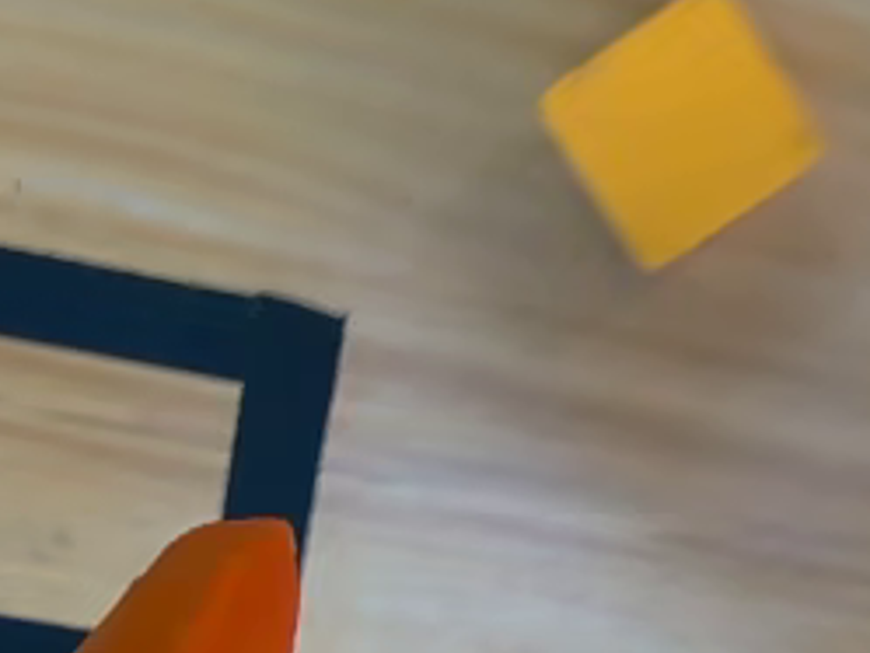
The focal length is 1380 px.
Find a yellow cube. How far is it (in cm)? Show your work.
Position in the image: (679, 127)
Edge pixels: (588, 188), (777, 62)
Size in the image = √((777 - 588)² + (188 - 62)²) = 227 px
Real size ≈ 4.1 cm
Distance = focal length · real size / size in the image = 1380 · 4.1 / 227 = 24.9 cm
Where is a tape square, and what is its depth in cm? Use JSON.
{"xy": [82, 504], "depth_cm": 30.3}
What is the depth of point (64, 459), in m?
0.301
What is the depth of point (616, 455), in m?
0.302
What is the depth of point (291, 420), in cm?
30.0
